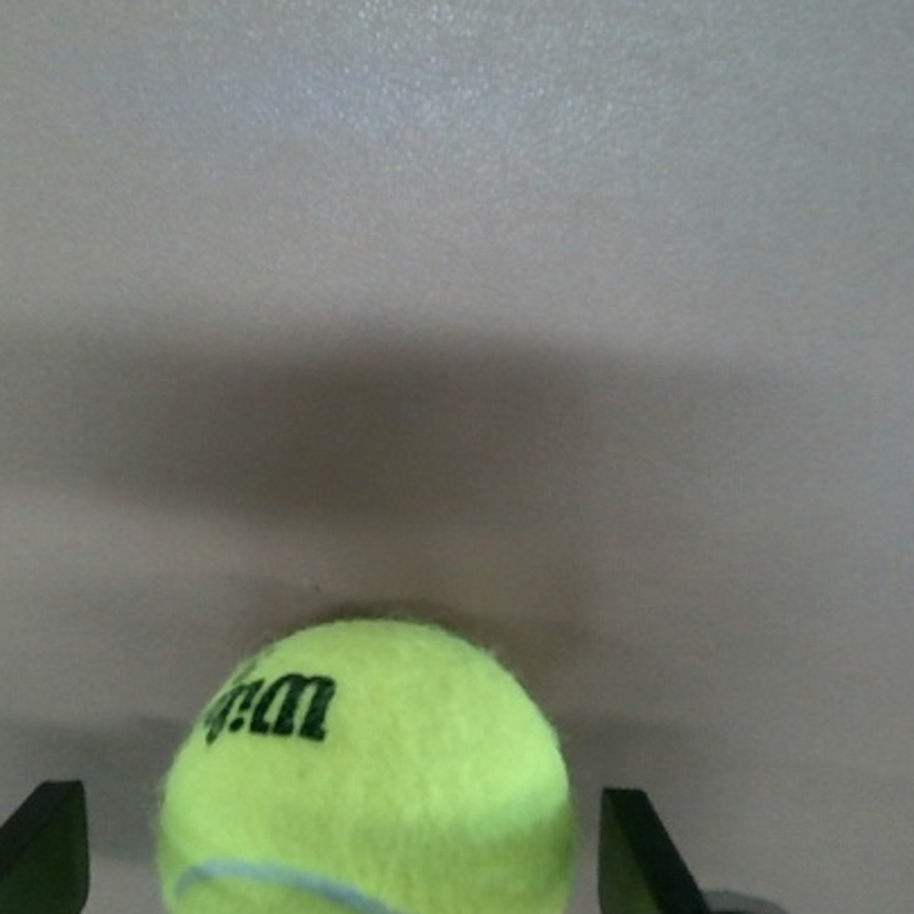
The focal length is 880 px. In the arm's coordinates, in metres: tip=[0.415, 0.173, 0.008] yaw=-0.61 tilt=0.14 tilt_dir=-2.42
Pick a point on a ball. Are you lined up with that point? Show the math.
Ball: pixel (364, 815)
Going straight down, the gripper lands at: (352, 808)
Offset right in the image ≈ 0.006 m
Offset up in the image ≈ 0.028 m
Image right, in the arm's axes = (cos(yaw), sin(yaw)) = (cos(-0.61), sin(-0.61)) = (0.820, -0.573)
Image up, in the arm's axes = (-sin(yaw), cos(yaw)) = (0.573, 0.820)
Move = offset right × image right + offset up × image up = 0.006 × (0.820, -0.573) + 0.028 × (0.573, 0.820) = (0.021, 0.020) m
Target = tip + move = (0.415, 0.173) + (0.021, 0.020) = (0.436, 0.193) m
Distance to move = √(0.021² + 0.020²) = 0.029 m
Lined up (within 0.02 m)? 0.029 ≥ 0.02, so no
